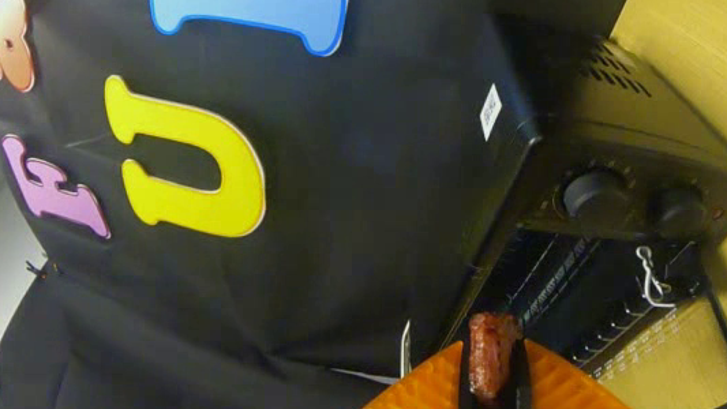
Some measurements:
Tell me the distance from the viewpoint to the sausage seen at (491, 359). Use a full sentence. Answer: Looking through the camera, the sausage seen at (491, 359) is about 11.0 cm away.
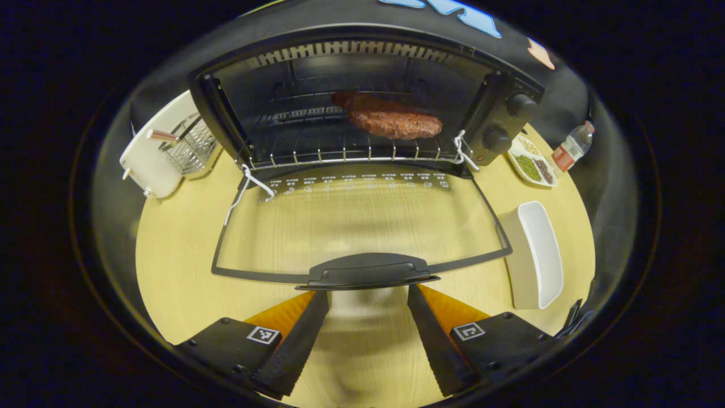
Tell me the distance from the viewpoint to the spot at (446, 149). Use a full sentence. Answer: Looking through the camera, the spot at (446, 149) is about 18.0 cm away.
